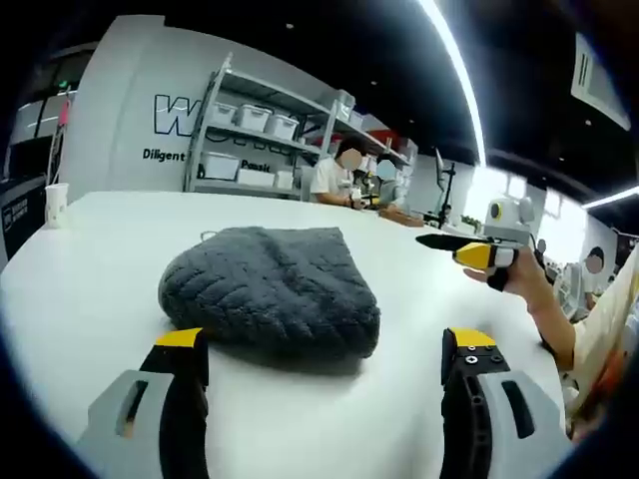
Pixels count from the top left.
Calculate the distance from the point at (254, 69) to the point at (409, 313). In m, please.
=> About 3.08 metres
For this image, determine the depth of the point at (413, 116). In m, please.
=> About 3.64 metres
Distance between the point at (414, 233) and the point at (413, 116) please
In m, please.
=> About 3.91 metres
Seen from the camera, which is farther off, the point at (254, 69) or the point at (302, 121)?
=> The point at (302, 121)
